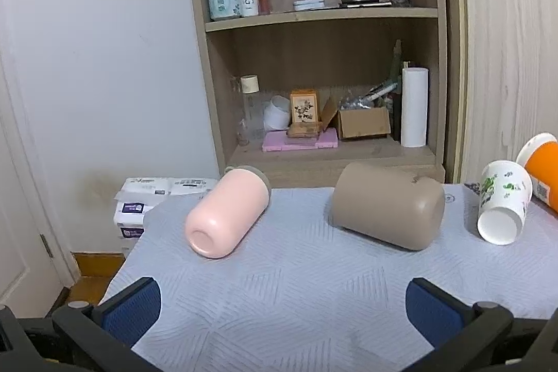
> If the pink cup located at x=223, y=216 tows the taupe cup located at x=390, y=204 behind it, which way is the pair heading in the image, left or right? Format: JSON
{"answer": "left"}
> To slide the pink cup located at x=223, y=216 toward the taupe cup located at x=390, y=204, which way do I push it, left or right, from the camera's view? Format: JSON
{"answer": "right"}
